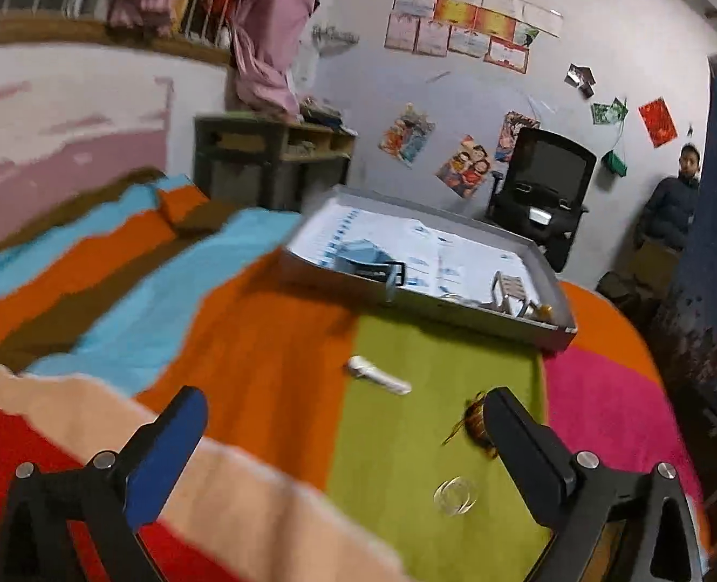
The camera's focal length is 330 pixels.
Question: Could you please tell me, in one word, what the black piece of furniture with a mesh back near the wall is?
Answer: Chair

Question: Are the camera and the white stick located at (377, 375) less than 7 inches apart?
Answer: nope

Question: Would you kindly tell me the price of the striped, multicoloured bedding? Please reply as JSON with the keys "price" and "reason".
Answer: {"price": null, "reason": "The price can't be told from the photo."}

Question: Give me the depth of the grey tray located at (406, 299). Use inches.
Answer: 13 inches

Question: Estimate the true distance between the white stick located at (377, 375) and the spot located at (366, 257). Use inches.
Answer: 5 inches

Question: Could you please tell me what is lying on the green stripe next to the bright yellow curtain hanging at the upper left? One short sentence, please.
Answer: The cloth hanging at the upper left is pink, not bright yellow, and it isn't next to the green stripe.

